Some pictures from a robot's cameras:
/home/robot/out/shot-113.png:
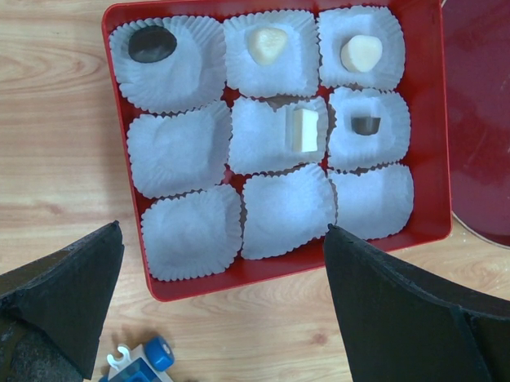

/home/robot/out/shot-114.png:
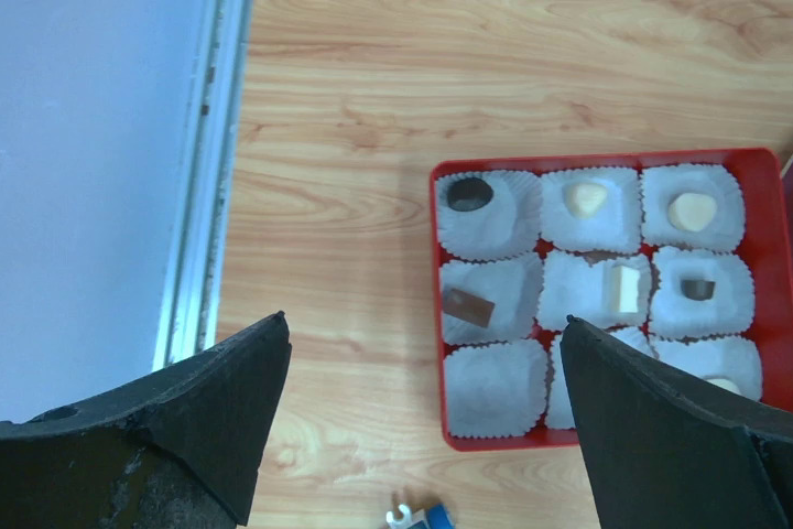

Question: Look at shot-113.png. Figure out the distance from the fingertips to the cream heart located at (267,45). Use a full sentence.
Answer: The cream heart located at (267,45) lies roughly 19.1 cm from the fingertips.

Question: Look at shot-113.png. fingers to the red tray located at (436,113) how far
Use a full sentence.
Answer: The red tray located at (436,113) sits 23.4 cm from the gripper's fingertips.

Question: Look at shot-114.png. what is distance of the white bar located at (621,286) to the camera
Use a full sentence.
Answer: Seen from the camera, the white bar located at (621,286) lies at a depth of 36.2 cm.

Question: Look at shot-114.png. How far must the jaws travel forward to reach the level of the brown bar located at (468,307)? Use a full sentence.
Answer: The along-axis distance from the fingertips to the brown bar located at (468,307) works out to 12.8 cm.

